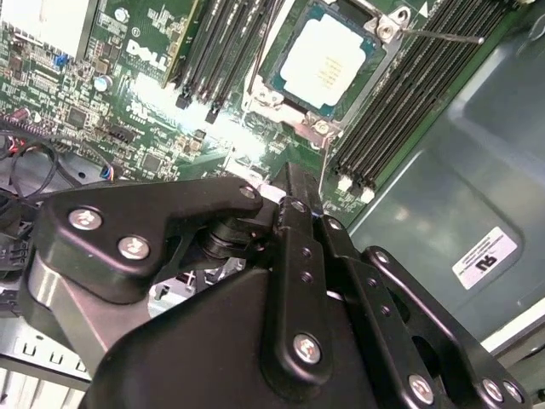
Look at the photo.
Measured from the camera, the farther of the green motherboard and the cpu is the green motherboard.
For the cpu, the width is 1.7 inches.
